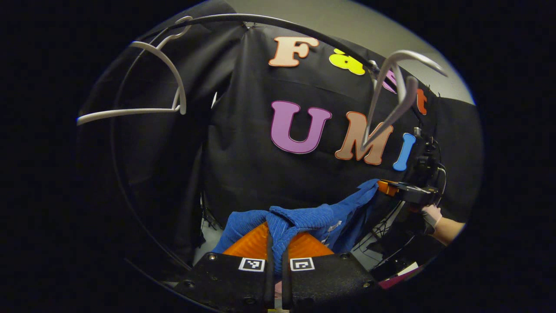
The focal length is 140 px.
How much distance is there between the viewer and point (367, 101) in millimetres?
577

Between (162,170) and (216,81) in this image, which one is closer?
(162,170)

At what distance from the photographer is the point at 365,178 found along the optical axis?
0.690 meters

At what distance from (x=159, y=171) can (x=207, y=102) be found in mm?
427

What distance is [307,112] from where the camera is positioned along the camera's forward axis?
636 millimetres

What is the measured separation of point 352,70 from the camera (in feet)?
1.755

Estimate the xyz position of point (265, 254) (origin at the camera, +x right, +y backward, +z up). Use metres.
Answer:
(-0.009, -0.080, -0.079)

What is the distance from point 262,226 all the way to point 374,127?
0.785 meters

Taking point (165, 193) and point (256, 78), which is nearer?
point (165, 193)

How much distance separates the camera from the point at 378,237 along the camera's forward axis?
847mm

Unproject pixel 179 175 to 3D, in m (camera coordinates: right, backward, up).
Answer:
(-0.466, -0.540, -0.087)

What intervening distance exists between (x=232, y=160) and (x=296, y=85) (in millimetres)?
558

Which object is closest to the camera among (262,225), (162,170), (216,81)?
(262,225)

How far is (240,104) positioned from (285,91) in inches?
9.32

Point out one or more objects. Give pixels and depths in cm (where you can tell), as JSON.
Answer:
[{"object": "blue garment", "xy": [304, 218], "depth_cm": 11.3}, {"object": "pale tag", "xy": [334, 226]}]

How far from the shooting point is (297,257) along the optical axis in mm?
74

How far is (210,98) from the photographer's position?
56.6 cm

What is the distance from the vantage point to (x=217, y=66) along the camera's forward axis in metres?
0.486
